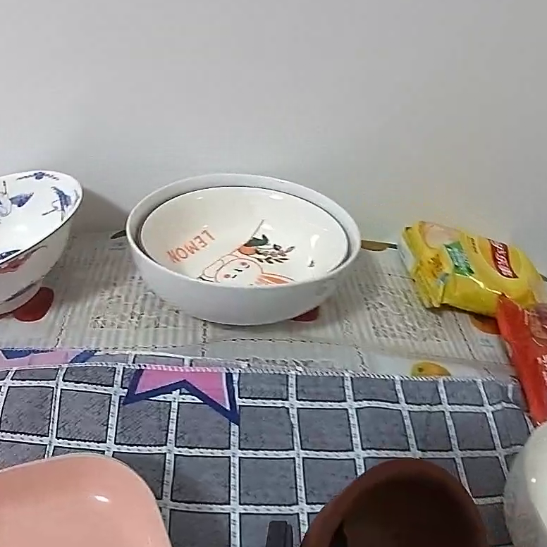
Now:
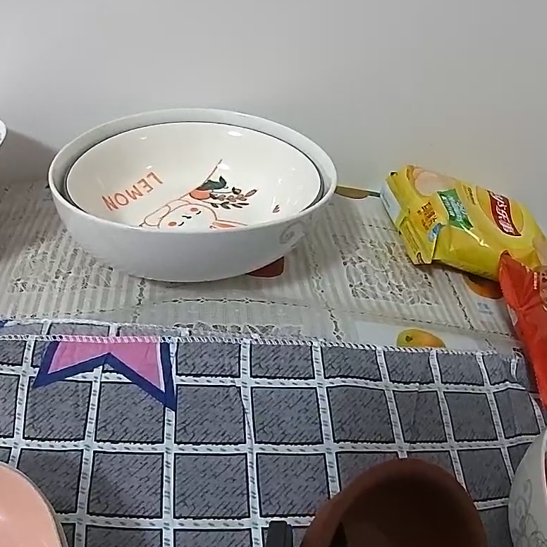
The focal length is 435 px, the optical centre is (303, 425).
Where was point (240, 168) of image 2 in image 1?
[280, 227]
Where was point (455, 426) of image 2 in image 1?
[459, 438]
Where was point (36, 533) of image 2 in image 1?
[137, 513]
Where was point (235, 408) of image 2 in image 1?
[284, 424]
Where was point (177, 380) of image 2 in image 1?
[239, 401]
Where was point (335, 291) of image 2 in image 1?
[361, 332]
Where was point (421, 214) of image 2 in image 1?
[431, 264]
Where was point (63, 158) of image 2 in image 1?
[135, 216]
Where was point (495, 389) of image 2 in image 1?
[493, 408]
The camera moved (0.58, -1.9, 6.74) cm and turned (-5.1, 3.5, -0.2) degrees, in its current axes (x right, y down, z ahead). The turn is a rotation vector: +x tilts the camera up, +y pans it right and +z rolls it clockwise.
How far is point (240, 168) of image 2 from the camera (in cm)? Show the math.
Match in image 1: (280, 227)
Lens distortion: too large to triangulate
Depth ~ 31.2 cm
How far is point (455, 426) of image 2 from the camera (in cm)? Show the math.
Match in image 1: (459, 438)
Lens distortion: too large to triangulate
Depth ~ 26.2 cm
